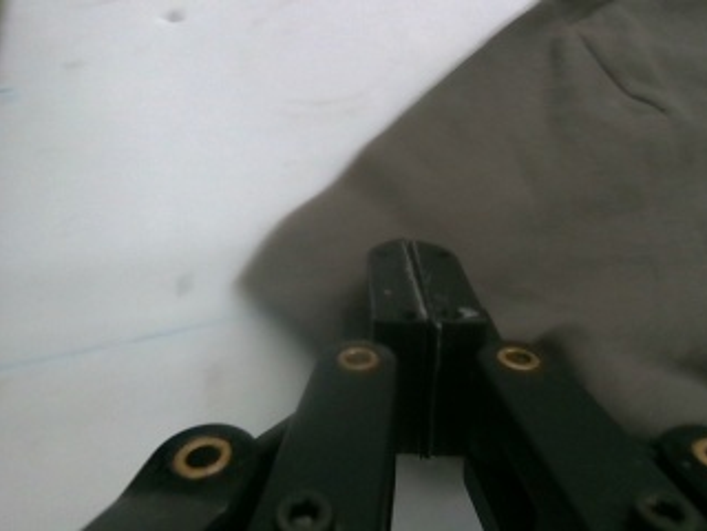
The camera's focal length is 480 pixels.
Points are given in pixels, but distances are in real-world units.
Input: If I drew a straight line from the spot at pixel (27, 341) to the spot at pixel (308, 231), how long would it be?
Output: 7.4cm
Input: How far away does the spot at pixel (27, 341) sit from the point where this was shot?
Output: 11.7cm
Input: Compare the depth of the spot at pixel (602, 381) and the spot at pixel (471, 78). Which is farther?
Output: the spot at pixel (471, 78)
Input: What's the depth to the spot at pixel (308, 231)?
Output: 11.9cm
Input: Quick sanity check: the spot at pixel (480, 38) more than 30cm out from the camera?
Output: no
